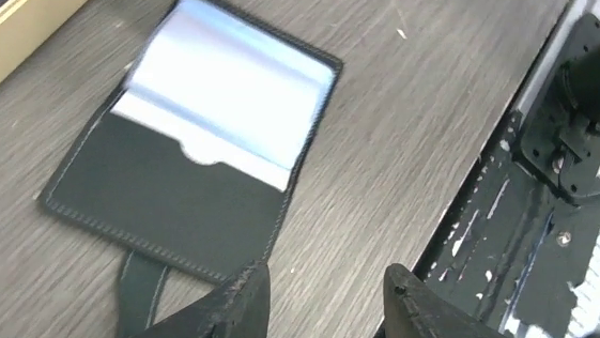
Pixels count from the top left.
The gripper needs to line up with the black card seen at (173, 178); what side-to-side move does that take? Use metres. My estimate is 0.07 metres to the left.
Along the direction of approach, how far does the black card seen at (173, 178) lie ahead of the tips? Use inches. 3 inches forward.
